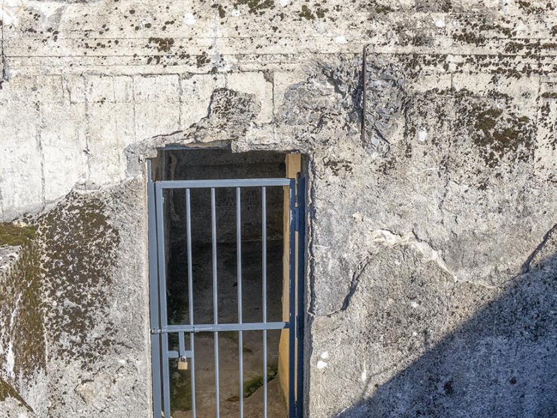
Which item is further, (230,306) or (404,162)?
(230,306)

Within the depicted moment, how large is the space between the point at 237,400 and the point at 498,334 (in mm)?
2398

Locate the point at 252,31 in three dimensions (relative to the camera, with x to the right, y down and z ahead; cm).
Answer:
(-12, -89, 354)

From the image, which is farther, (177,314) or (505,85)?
(177,314)

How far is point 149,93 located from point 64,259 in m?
0.97

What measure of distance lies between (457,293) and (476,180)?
66cm

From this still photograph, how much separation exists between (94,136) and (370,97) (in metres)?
1.41

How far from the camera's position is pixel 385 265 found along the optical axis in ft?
12.7

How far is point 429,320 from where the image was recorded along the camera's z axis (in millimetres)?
3980

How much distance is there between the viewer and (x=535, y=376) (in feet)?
13.6

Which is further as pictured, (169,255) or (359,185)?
(169,255)

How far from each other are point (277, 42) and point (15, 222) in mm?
1631

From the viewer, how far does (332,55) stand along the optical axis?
3.59m

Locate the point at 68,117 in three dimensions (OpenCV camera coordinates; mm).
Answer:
(-1035, -460, 3609)

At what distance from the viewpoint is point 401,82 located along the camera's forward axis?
3627 mm

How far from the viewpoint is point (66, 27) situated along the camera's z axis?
11.6 ft

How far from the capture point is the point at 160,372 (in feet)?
14.1

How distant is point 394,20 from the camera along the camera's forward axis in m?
3.58

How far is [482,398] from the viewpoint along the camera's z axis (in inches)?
163

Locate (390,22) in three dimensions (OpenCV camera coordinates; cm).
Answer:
(57, -96, 358)

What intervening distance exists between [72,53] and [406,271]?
2.07 m
